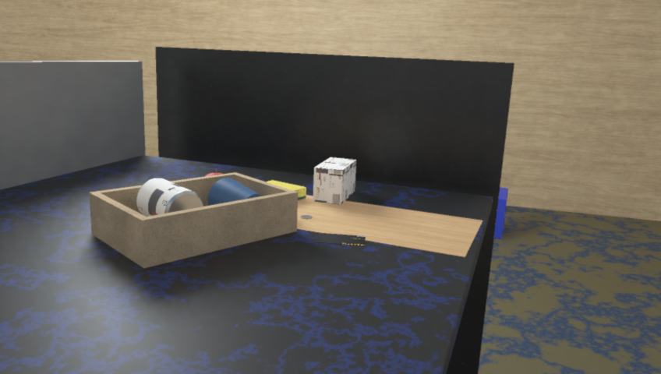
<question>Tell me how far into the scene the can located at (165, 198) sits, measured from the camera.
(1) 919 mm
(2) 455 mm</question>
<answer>(1)</answer>
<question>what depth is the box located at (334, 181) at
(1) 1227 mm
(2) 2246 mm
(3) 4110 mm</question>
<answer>(1)</answer>
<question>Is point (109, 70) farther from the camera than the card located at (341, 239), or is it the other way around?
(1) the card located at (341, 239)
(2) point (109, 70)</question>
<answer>(2)</answer>
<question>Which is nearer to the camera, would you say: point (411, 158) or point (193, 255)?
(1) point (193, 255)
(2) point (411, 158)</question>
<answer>(1)</answer>
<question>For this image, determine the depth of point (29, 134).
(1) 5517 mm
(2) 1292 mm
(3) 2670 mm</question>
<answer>(2)</answer>
